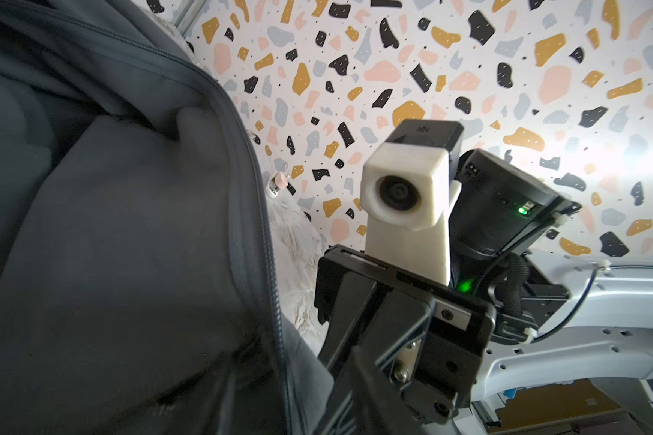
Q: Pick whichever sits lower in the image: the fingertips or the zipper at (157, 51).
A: the fingertips
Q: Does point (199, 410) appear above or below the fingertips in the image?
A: below
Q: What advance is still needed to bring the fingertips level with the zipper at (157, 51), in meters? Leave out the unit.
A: 0.160
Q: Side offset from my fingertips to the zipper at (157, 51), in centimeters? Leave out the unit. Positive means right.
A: -9.6
